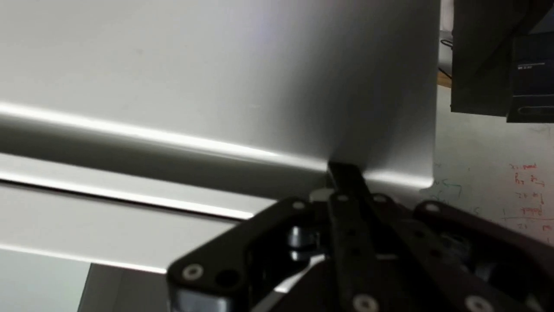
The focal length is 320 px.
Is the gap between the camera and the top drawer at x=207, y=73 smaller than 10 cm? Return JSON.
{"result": false}

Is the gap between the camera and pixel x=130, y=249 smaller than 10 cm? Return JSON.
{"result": false}

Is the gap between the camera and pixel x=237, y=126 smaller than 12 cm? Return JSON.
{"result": false}

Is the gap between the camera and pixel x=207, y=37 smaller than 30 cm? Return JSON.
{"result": true}

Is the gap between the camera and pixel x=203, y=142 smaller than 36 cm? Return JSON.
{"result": true}

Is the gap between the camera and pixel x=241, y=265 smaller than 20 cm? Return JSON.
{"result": true}

